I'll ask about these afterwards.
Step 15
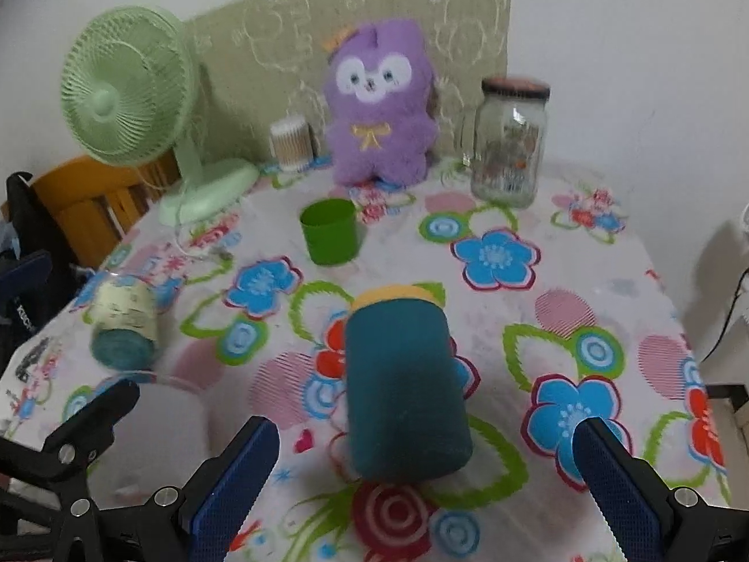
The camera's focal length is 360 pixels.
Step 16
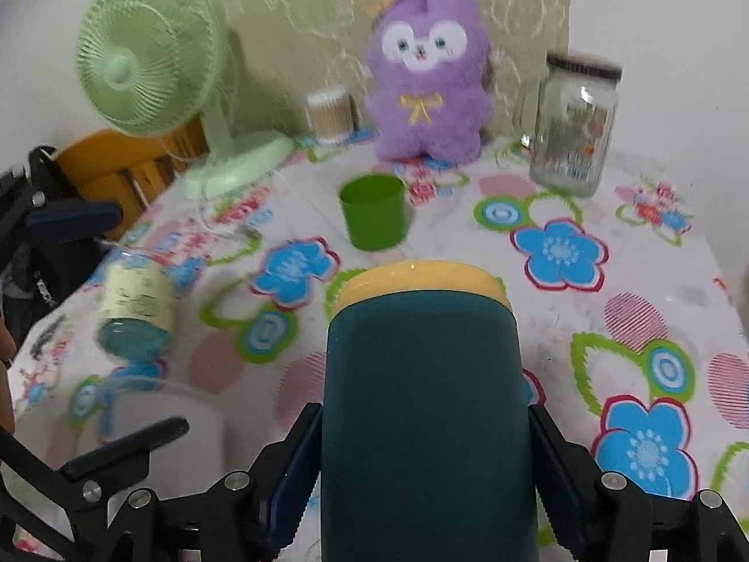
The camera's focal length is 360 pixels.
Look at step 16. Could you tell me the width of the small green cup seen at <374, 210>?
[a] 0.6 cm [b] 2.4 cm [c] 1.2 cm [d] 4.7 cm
d
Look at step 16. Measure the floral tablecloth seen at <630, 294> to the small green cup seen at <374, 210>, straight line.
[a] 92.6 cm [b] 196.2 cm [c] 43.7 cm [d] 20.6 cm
d
